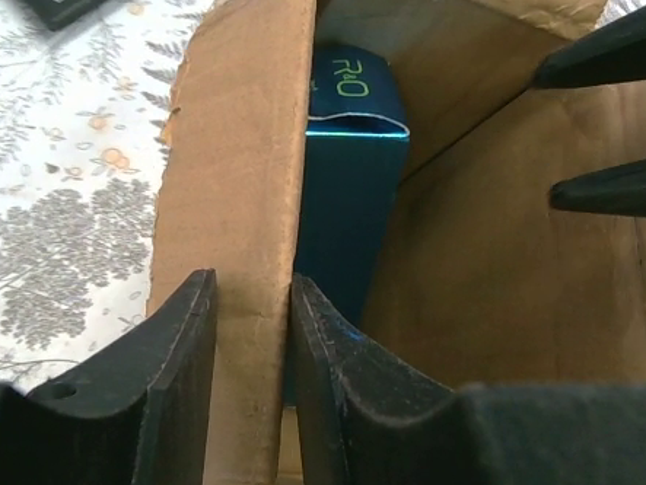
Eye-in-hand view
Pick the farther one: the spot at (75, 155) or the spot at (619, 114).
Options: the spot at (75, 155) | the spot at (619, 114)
the spot at (75, 155)
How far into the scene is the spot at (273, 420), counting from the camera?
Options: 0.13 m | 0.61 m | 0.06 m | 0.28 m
0.13 m
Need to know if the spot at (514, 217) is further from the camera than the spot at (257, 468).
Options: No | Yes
Yes
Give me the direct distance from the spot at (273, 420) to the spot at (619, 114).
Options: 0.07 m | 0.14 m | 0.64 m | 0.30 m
0.14 m
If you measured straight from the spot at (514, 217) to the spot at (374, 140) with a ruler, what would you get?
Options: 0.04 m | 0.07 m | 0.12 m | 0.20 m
0.07 m
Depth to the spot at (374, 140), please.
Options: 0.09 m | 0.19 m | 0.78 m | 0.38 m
0.19 m
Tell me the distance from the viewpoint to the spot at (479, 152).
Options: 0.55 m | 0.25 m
0.25 m
